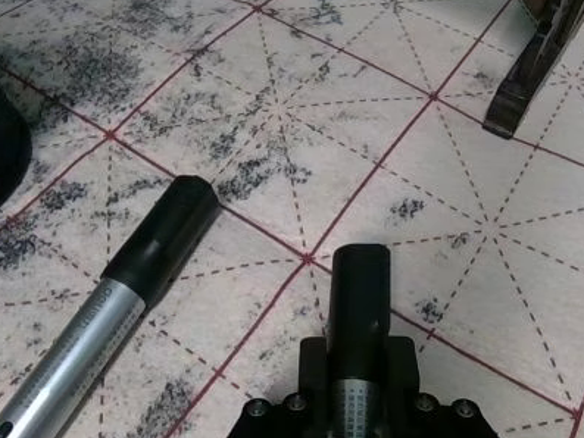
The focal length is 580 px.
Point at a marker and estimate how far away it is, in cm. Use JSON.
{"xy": [153, 253], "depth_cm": 18.9}
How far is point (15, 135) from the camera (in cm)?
22.2
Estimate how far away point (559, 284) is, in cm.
20.3
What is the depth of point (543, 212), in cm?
22.2
